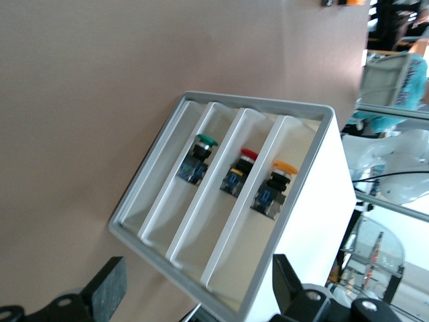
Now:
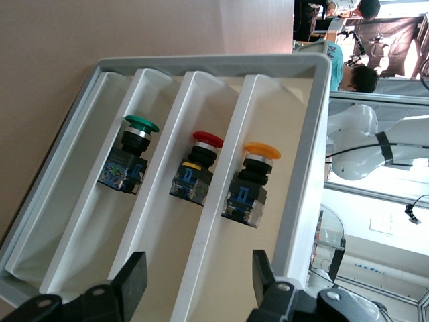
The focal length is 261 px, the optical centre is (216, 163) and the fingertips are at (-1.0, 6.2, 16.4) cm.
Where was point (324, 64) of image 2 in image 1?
[329, 114]
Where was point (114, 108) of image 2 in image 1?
[192, 126]
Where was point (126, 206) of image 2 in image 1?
[191, 193]
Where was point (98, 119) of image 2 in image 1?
[180, 133]
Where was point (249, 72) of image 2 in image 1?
[281, 112]
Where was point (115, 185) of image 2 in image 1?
[186, 178]
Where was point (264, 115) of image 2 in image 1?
[290, 142]
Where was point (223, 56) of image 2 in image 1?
[266, 100]
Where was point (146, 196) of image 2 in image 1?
[204, 187]
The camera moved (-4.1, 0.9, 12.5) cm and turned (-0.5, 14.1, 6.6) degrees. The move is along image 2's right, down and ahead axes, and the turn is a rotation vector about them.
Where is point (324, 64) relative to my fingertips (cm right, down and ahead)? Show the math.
In image 1: (329, 114)
Lens distortion: small
Corrected for the turn = (329, 114) rotated by (0.5, -14.1, -6.6) degrees = (253, 107)
Parallax in x = 253 − 324 = -71 px
Pixels from centre = 253 − 216 = 37 px
Depth = (focal length × move right − pixels from centre × move ahead) ÷ parallax = (261 × (-4.1) − 37 × 12.5) ÷ (-71) = (-1070.1 − 462.5) ÷ (-71) = -1532.6 ÷ (-71) = 21.6 cm
Right of the camera ≈ 9.0 cm
Down from the camera ≈ -8.3 cm
Offset = (right, down, depth) − fingertips = (9.0, -8.3, 21.6) − (-1.0, 6.2, 16.4) = (10.0, -14.5, 5.2) cm
Is that point where the fingertips would close? no
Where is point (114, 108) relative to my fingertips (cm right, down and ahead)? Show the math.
In image 1: (192, 126)
Lens distortion: small
Corrected for the turn = (192, 126) rotated by (0.5, -14.1, -6.6) degrees = (120, 129)
Parallax in y = 129 − 108 = 21 px
Pixels from centre = 129 − 163 = -34 px
Depth = (focal length × move down − pixels from centre × move ahead) ÷ parallax = (261 × 0.9 − (-34) × 12.5) ÷ 21 = (234.9 − (-425)) ÷ 21 = 659.9 ÷ 21 = 31.4 cm
Right of the camera = (x − centre x) × depth ÷ focal length = (114 − 216) × 31.4 ÷ 261 = -12.3 cm
Down from the camera = (y − centre y) × depth ÷ focal length = (108 − 163) × 31.4 ÷ 261 = -6.6 cm
Offset = (right, down, depth) − fingertips = (-12.3, -6.6, 31.4) − (-1.0, 6.2, 16.4) = (-11.3, -12.8, 15.0) cm
Is that point where the fingertips would close? no
